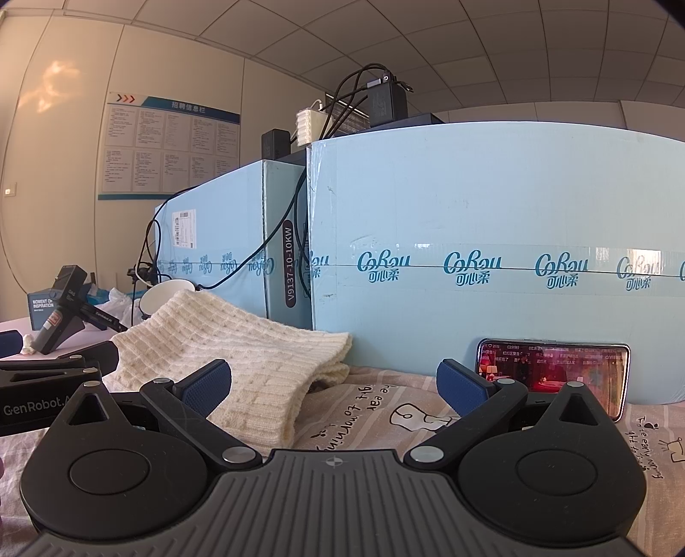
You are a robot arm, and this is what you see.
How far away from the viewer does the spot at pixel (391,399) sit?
Around 27.3 cm.
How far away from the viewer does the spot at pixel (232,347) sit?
Around 31.6 cm.
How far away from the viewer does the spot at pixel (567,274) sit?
Around 23.2 cm.
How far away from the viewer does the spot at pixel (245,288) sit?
Around 44.5 cm.
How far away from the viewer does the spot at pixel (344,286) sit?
Around 33.8 cm.
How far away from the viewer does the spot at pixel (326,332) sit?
Around 35.2 cm.
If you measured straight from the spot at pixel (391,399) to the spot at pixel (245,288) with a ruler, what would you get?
Around 26.5 cm.
